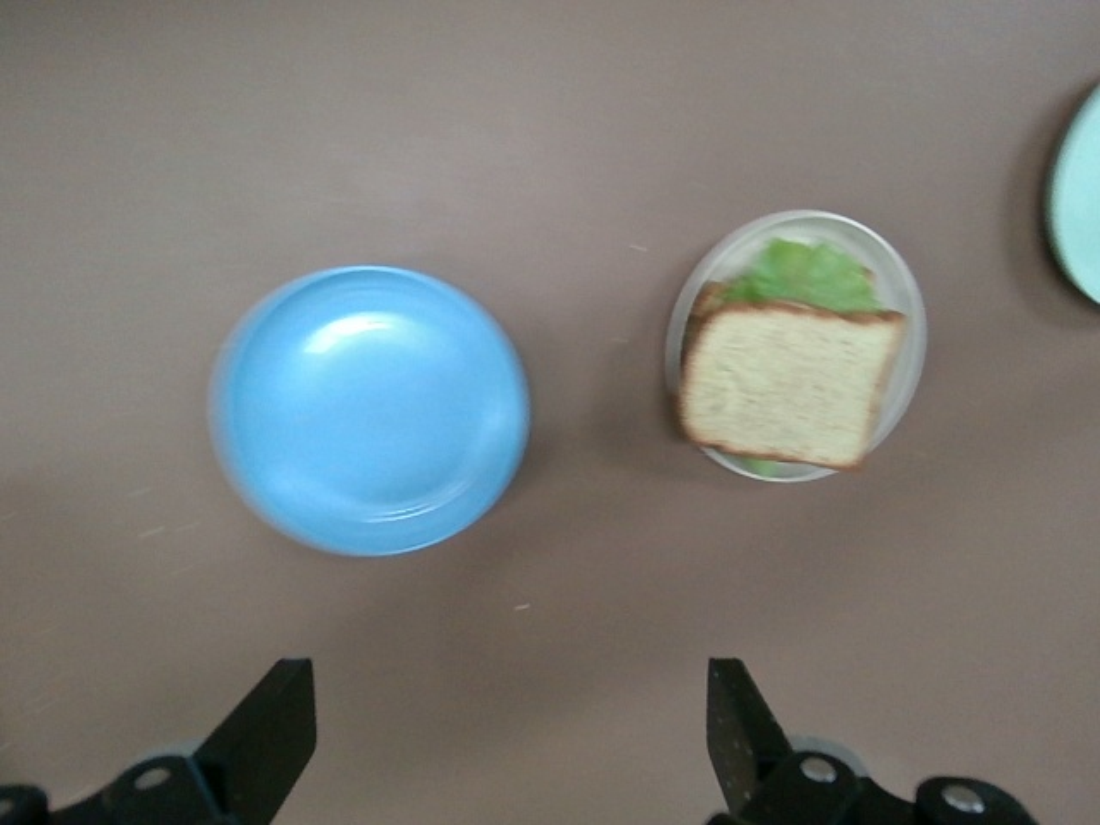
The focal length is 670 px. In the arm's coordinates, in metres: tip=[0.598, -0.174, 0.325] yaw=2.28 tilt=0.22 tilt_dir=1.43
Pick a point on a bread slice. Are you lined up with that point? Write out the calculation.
Bread slice: at (784, 378)
Where the gripper would land: (475, 398)
Offset right in the picture ≈ 0.209 m
Offset up in the picture ≈ 0.013 m
Picture right, in the arm's axes = (cos(yaw), sin(yaw)) = (cos(2.28), sin(2.28)) = (-0.651, 0.759)
Picture up, in the arm's axes = (-sin(yaw), cos(yaw)) = (-0.759, -0.651)
Move = offset right × picture right + offset up × picture up = 0.209 × (-0.651, 0.759) + 0.013 × (-0.759, -0.651) = (-0.146, 0.150) m
Target = tip + move = (0.598, -0.174) + (-0.146, 0.150) = (0.452, -0.024) m
Length of the move = √((-0.146)² + 0.150²) = 0.209 m
Lined up (within 0.02 m)? 0.209 ≥ 0.02, so no
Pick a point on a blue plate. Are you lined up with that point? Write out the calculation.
Blue plate: at (368, 391)
Where the gripper would land: (475, 398)
Offset right in the picture ≈ -0.073 m
Offset up in the picture ≈ 0.009 m
Picture right, in the arm's axes = (cos(yaw), sin(yaw)) = (cos(2.28), sin(2.28)) = (-0.651, 0.759)
Picture up, in the arm's axes = (-sin(yaw), cos(yaw)) = (-0.759, -0.651)
Move = offset right × picture right + offset up × picture up = -0.073 × (-0.651, 0.759) + 0.009 × (-0.759, -0.651) = (0.041, -0.061) m
Target = tip + move = (0.598, -0.174) + (0.041, -0.061) = (0.639, -0.235) m
Length of the move = √(0.041² + (-0.061)²) = 0.073 m
Lined up (within 0.02 m)? 0.073 ≥ 0.02, so no
